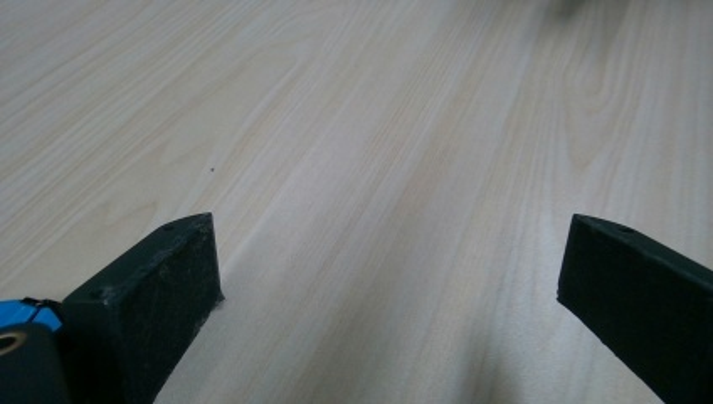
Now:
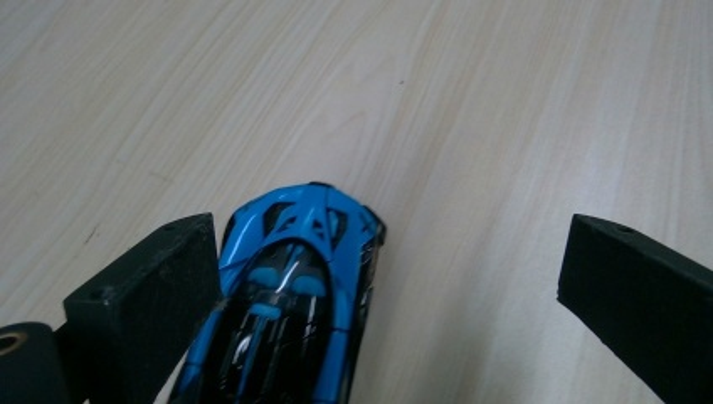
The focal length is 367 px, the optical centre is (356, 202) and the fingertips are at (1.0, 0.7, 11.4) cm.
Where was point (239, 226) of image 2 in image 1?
out of view
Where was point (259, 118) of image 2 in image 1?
[33, 200]
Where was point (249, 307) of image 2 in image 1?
out of view
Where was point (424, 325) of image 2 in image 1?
out of view
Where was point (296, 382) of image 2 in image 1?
out of view
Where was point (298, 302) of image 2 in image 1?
out of view
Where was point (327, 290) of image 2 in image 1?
out of view
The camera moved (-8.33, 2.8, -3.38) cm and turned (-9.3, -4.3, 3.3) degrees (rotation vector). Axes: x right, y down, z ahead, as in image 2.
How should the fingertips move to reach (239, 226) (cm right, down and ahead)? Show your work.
Same point in image 1: out of view, so can't triangulate
Depth by eye ≈ 16.0 cm
Right of the camera = (x − centre x) × depth / focal length = (239 − 356) × 16.0 / 367 = -5.1 cm
Down from the camera = (y − centre y) × depth / focal length = (226 − 202) × 16.0 / 367 = 1.0 cm
From the fingertips = (right, down, depth) − fingertips = (-5.1, 1.0, 16.0) − (1.0, 0.7, 11.4) = (-6.1, 0.3, 4.6) cm
Between the fingers? no
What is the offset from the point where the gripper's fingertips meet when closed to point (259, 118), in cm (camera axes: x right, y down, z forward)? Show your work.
Same point in image 1: (33, 200)
Lens distortion: small
Corrected for the turn = (33, 200) rotated by (9.3, 4.3, -3.3) degrees = (75, 159)
Shift in x = 75 − 259 = -184 px
Pixels from centre = 75 − 356 = -281 px
Depth = (focal length × move right − pixels from centre × move ahead) / shift = (367 × (-8.33) − (-281) × (-3.38)) / (-184) = (-3057.11 − 949.78) / (-184) = -4006.89 / (-184) = 21.8 cm
Right of the camera = (x − centre x) × depth / focal length = (259 − 356) × 21.8 / 367 = -5.8 cm
Down from the camera = (y − centre y) × depth / focal length = (118 − 202) × 21.8 / 367 = -5.0 cm
From the fingertips = (right, down, depth) − fingertips = (-5.8, -5.0, 21.8) − (1.0, 0.7, 11.4) = (-6.8, -5.7, 10.4) cm
Between the fingers? no
